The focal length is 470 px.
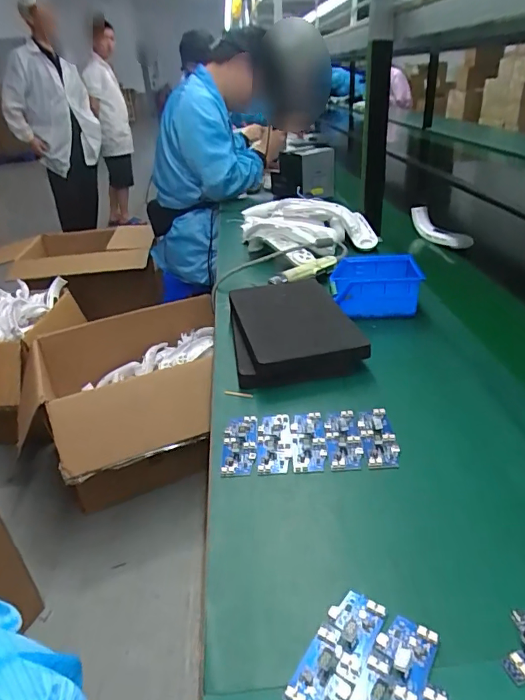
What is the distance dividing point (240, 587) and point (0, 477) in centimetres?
145.4

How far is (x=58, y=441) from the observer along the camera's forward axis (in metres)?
1.203

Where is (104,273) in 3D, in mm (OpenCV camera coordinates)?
(-666, -324, 1976)

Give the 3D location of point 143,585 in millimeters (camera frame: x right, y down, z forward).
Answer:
(-302, 597, 1191)

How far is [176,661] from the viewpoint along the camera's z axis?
3.425 ft

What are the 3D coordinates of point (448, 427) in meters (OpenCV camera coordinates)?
(0.201, 0.084, 0.508)

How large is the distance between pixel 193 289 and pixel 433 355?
127.2 cm

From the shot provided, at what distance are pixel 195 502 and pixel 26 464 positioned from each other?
623 mm

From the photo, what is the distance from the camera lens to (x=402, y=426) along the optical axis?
1.738 ft

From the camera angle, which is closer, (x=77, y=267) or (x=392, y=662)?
(x=392, y=662)

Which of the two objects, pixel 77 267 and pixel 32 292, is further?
pixel 77 267

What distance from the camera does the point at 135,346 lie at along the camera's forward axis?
5.652ft

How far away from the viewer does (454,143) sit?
8.356 feet

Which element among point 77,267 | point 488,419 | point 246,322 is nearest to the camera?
point 488,419

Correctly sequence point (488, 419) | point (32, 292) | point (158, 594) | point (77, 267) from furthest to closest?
point (77, 267) > point (32, 292) > point (158, 594) > point (488, 419)

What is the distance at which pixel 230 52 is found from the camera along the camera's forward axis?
152.0cm

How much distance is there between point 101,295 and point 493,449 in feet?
5.786

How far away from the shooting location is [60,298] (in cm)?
186.4

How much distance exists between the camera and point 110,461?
1.206m

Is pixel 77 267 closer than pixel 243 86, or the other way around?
pixel 243 86

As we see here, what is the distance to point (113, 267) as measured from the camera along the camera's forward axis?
2033mm

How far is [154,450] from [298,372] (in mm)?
729

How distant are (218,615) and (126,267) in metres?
1.827
